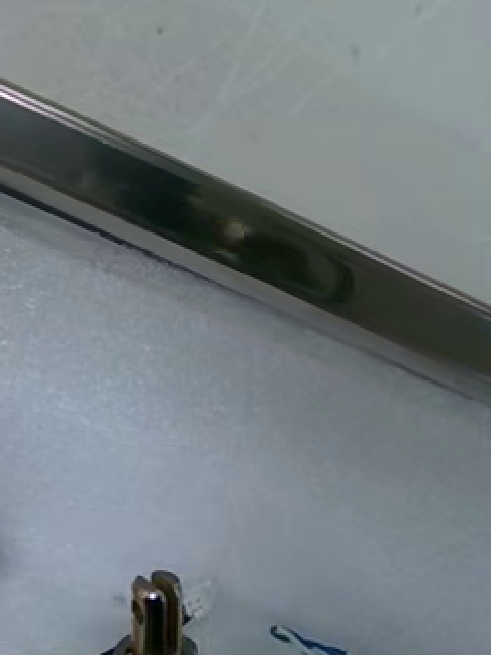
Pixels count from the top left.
Prompt: What's the depth of the metal tray at pixel 199,213 in this frame?
A. 268 mm
B. 130 mm
Response: B.

Prompt: which is deeper the surface at 5,197 or the surface at 239,617
A. the surface at 5,197
B. the surface at 239,617
Response: B.

Prompt: If I'm looking through this camera, how far away is the surface at 221,65?
A. 78 mm
B. 154 mm
C. 306 mm
D. 39 mm
Response: B.

